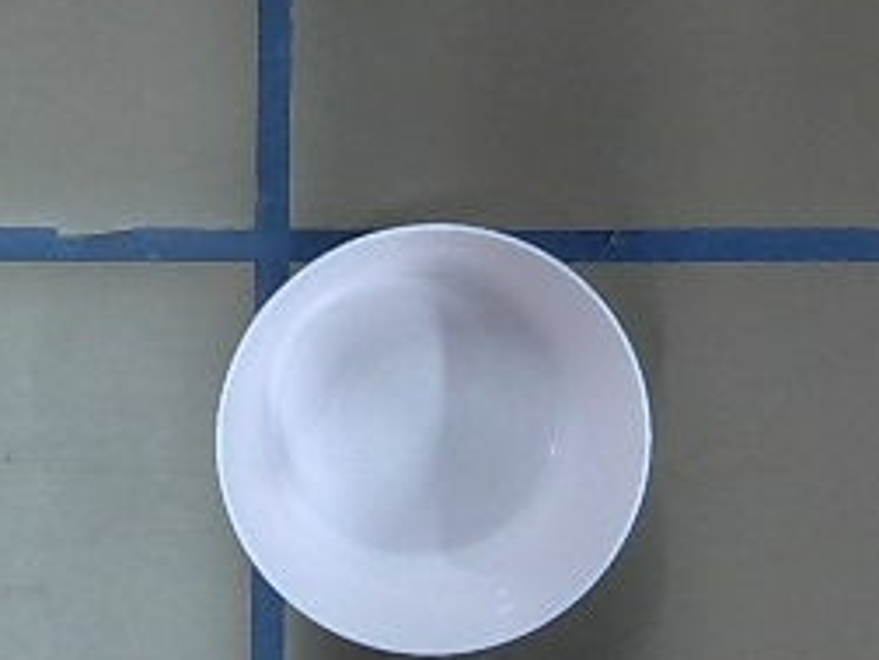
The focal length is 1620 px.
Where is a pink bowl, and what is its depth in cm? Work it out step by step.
Pixel: (437, 441)
Edge pixels: (222, 483), (646, 398)
Apparent size = √((646 − 222)² + (483 − 398)²) = 432 px
Actual size ≈ 12.1 cm
Depth = focal length × actual size / apparent size = 1620 × 12.1 / 432 = 45.4 cm
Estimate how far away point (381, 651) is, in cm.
49.6
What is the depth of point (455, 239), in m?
0.45
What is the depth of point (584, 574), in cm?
44.6
